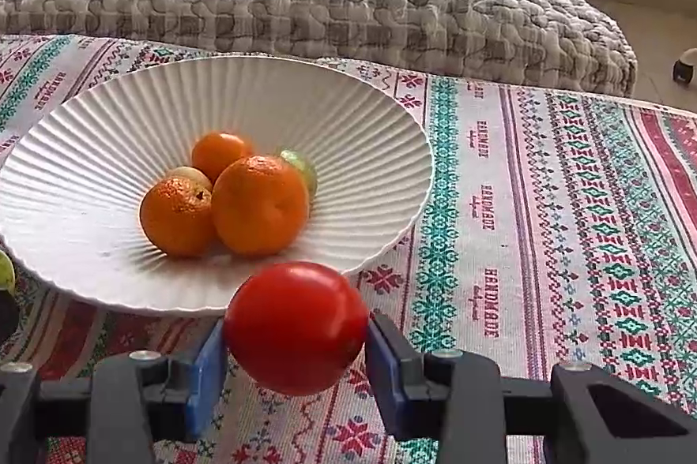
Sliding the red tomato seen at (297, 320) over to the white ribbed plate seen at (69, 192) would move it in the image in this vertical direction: up.
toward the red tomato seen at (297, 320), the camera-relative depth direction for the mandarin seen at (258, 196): closer
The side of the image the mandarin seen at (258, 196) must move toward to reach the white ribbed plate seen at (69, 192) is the left.
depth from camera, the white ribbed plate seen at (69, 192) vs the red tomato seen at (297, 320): farther
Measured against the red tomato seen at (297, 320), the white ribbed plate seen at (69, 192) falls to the left in the image.
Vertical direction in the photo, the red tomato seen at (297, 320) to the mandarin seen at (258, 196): up.
